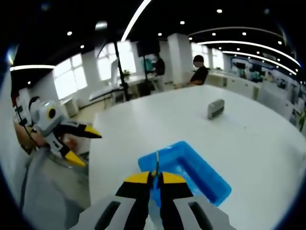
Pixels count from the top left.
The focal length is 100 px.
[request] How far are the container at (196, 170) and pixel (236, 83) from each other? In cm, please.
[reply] It comes to 260.3 cm.
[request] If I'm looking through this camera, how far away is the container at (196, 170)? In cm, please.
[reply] Around 20.2 cm.
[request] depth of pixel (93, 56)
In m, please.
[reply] Depth: 2.928 m.
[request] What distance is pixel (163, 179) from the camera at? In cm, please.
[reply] About 8.5 cm from the camera.
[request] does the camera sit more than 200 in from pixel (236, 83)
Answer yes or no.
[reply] No.
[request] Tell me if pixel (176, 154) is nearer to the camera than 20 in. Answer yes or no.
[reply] Yes.
